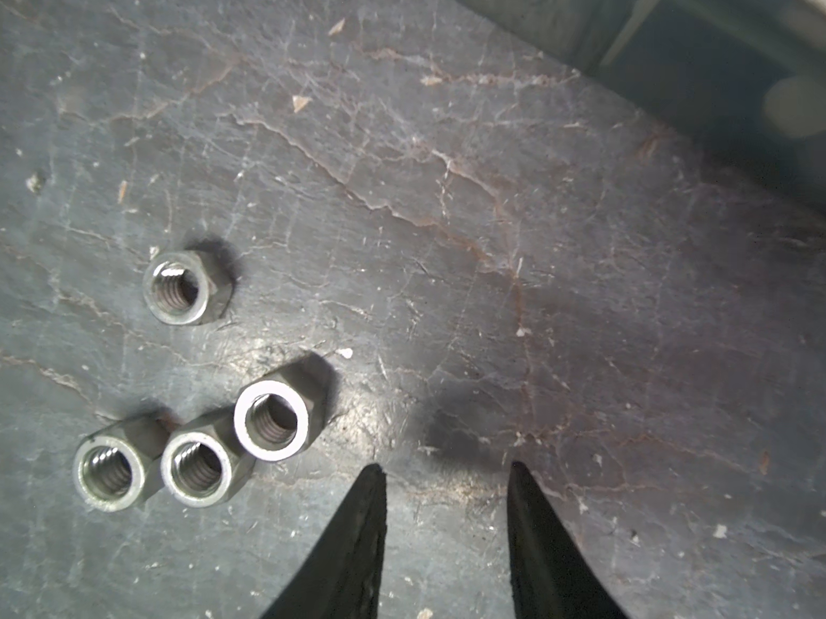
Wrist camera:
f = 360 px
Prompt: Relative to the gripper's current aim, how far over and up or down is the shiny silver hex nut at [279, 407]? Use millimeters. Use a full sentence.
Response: The sideways and vertical offset from the gripper's axis to the shiny silver hex nut at [279, 407] is 54 millimetres to the left and 0 millimetres up.

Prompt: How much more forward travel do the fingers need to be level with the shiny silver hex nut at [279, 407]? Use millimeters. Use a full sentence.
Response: The approach-axis offset between the TCP and the shiny silver hex nut at [279, 407] is 28 millimetres.

